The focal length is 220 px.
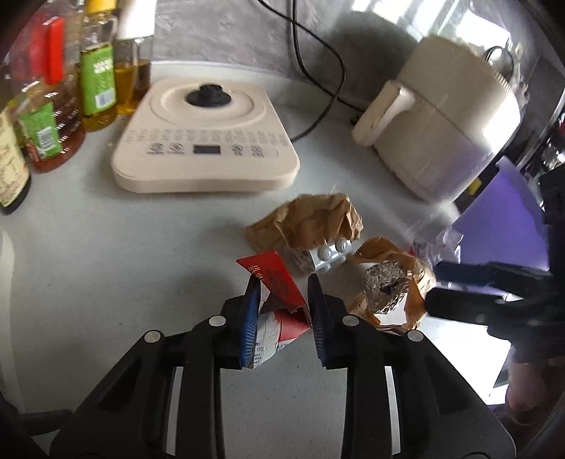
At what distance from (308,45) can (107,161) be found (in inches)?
12.93

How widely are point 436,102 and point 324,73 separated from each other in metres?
0.20

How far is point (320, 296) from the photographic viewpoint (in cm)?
9.6

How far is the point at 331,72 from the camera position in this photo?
309 mm

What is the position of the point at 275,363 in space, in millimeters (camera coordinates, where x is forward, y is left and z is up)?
(119, 3, -87)

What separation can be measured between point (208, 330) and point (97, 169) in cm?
19.2

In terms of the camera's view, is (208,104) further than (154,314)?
Yes

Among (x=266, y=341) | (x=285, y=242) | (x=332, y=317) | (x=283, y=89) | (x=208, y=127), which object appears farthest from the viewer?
(x=283, y=89)

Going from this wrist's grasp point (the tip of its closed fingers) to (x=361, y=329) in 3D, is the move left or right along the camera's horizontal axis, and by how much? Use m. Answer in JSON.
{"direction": "right", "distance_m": 0.030}

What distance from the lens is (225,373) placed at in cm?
10.6

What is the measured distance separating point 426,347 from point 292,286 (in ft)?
0.23

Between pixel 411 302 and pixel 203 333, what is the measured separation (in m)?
0.13

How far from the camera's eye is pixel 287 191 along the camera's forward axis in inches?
8.10

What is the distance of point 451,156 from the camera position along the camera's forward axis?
0.23m

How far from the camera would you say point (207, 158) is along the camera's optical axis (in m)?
0.16

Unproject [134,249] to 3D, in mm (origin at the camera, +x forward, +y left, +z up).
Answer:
(128, 104, -16)

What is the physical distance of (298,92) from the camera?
32.0 cm

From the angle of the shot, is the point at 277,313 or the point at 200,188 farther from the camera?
the point at 200,188

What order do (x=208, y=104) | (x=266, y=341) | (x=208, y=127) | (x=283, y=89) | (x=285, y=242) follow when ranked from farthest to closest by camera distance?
(x=283, y=89) → (x=208, y=104) → (x=208, y=127) → (x=285, y=242) → (x=266, y=341)

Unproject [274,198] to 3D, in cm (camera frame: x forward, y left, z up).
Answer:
(19.4, 0.6, 2.6)

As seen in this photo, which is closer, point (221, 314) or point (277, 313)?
point (221, 314)

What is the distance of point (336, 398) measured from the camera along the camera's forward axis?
0.11m

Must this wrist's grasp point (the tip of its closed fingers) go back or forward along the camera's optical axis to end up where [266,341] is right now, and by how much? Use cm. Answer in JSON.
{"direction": "back", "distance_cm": 2.8}

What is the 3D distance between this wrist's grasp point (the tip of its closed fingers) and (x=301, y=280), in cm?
3.1

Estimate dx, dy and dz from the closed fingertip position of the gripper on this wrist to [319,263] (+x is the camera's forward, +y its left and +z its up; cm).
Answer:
(1.1, -2.6, 1.0)

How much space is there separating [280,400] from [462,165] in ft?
1.17

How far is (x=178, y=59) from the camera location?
227 mm
